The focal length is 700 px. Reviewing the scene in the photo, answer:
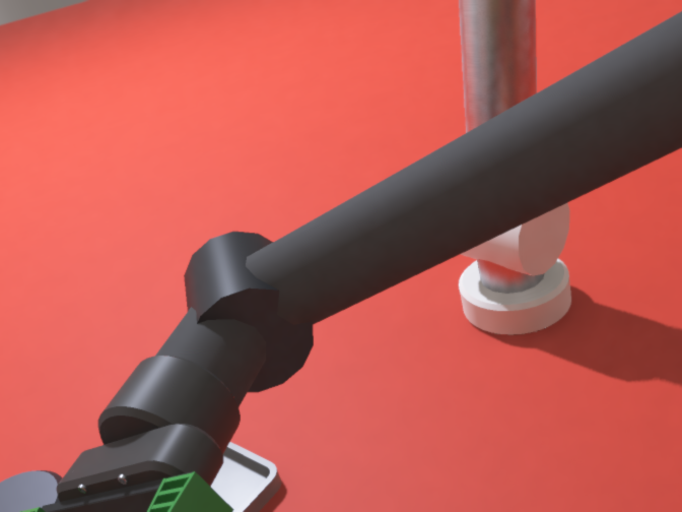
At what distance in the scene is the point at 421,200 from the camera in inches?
13.36

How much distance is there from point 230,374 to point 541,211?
0.577 feet

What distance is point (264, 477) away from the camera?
56.6 cm

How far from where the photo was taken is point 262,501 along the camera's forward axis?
1.779 ft

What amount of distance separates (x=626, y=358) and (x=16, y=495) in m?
0.476

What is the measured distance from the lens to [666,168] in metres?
0.840

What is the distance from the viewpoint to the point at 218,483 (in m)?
0.573

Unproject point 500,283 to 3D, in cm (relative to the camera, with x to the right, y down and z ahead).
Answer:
(14.7, 2.6, 64.2)

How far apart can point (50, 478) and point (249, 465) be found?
168 mm

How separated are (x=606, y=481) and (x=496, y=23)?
13.61 inches

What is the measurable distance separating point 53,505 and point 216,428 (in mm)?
94

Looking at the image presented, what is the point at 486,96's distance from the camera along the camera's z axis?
1.860 feet

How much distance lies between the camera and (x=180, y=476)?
0.276 metres

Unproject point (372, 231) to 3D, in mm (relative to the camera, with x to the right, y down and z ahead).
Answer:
(16, -13, 352)

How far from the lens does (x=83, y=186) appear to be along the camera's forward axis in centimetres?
130.5

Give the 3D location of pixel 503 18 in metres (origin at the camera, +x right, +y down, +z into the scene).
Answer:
(0.125, -0.182, 0.538)

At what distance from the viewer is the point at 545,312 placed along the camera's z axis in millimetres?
631

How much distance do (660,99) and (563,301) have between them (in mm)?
374
